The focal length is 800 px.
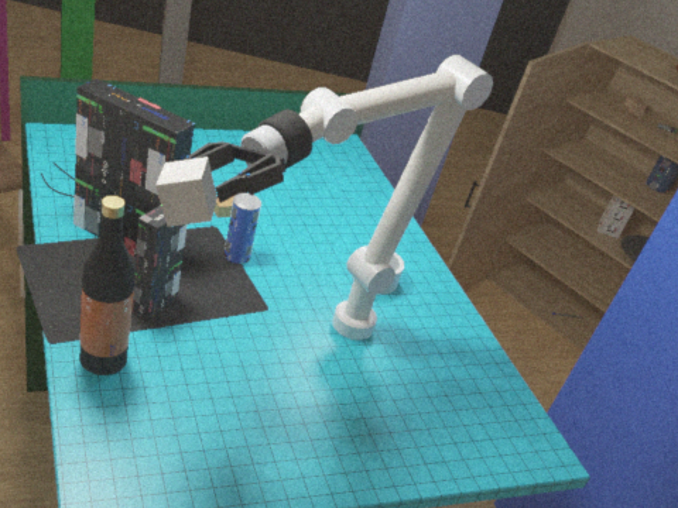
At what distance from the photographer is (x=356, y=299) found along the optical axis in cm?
140.6

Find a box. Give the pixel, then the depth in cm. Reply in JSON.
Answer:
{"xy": [122, 154], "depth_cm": 138.2}

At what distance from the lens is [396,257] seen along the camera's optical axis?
1.60m

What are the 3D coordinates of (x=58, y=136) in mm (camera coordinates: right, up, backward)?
(-631, 266, -1772)

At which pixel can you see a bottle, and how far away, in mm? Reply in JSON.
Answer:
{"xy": [106, 297], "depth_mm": 1132}

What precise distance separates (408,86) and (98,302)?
0.56m

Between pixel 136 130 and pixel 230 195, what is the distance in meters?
0.40

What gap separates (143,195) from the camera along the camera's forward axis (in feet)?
4.60

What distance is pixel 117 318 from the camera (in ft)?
3.82

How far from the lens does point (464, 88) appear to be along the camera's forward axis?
1205mm

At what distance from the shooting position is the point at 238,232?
1.49m

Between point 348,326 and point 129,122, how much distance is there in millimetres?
518

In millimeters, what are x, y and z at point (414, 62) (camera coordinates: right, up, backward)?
(222, 569, -2454)

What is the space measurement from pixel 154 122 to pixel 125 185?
0.15 metres

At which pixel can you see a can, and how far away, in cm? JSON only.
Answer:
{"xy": [242, 227], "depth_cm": 148.6}

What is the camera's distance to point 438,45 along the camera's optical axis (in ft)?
8.03

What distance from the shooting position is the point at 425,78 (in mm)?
1214
